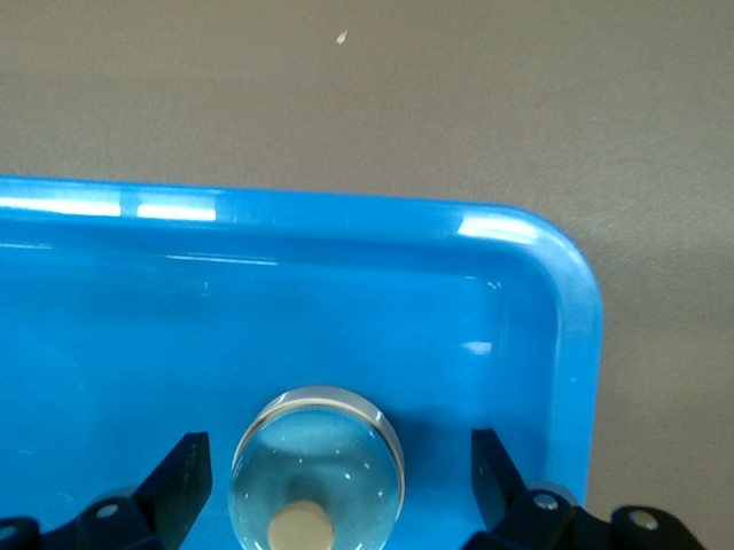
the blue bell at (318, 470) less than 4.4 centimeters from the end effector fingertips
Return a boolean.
true
